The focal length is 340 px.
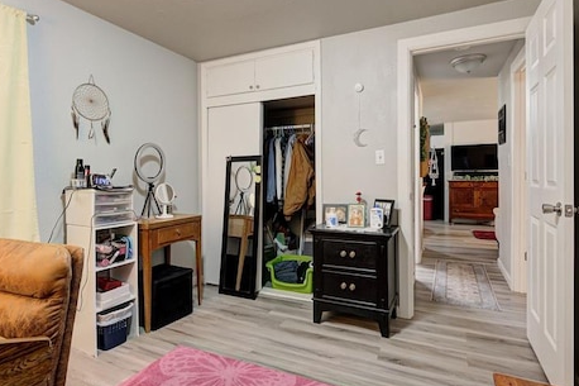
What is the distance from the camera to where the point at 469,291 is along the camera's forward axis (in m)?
3.26

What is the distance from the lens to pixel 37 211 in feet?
6.91

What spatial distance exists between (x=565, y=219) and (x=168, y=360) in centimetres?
221

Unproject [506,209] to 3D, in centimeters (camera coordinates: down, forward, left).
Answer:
(16, 365, -230)

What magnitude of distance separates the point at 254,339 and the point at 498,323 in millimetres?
1795

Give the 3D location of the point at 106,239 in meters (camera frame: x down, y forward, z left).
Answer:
(0.32, 2.39, 1.29)

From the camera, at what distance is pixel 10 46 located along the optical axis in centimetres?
189

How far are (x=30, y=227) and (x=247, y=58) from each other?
2.21 meters

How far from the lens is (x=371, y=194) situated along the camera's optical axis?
9.11 feet

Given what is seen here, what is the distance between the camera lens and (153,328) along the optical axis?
249 cm

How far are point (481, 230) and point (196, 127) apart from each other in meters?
5.62

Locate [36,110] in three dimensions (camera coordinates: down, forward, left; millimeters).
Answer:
(-527, 2095, 1611)

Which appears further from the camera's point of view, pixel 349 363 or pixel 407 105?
pixel 407 105

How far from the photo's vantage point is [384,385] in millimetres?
1856

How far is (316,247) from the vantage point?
8.35 feet

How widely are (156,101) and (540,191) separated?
9.53ft

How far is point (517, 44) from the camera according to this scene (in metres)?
2.82

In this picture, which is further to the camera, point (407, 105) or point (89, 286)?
point (407, 105)

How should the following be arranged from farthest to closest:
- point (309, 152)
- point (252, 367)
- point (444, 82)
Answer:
1. point (444, 82)
2. point (309, 152)
3. point (252, 367)

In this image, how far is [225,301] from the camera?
307 cm

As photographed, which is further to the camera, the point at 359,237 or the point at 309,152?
the point at 309,152

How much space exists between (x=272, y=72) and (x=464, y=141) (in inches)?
249

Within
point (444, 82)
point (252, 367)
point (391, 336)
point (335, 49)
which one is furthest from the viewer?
point (444, 82)
